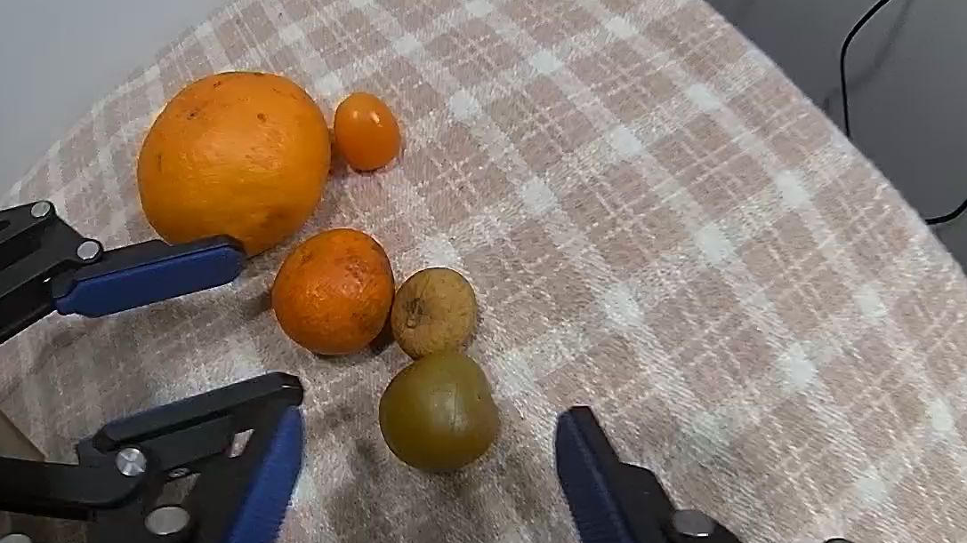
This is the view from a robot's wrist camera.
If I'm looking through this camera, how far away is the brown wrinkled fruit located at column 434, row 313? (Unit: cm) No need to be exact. Depth: 16 cm.
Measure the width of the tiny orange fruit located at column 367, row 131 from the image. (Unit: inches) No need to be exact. Probably around 1 in.
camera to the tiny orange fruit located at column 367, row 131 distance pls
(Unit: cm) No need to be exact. Its depth is about 19 cm.
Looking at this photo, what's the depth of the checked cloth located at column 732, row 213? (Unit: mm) Estimated at 162 mm.
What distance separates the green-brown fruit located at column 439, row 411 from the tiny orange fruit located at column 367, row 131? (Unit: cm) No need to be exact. 10 cm
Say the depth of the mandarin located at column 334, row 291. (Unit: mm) About 157 mm.
